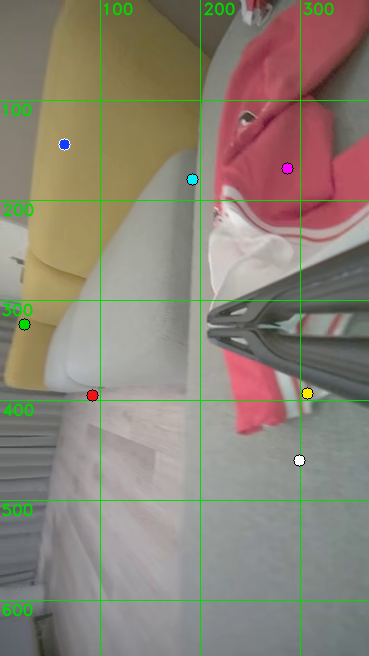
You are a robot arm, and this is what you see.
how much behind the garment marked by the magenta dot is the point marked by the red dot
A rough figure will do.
Approximately 181 centimetres.

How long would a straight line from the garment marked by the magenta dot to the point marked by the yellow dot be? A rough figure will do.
Approximately 15 centimetres.

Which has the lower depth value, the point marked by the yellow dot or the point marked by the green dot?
The point marked by the yellow dot.

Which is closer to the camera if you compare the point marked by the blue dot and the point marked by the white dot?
The point marked by the white dot.

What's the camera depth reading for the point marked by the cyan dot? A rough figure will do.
Approximately 59 centimetres.

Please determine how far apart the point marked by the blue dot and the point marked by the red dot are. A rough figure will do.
Approximately 172 centimetres.

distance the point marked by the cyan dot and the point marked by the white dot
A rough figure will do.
Approximately 62 centimetres.

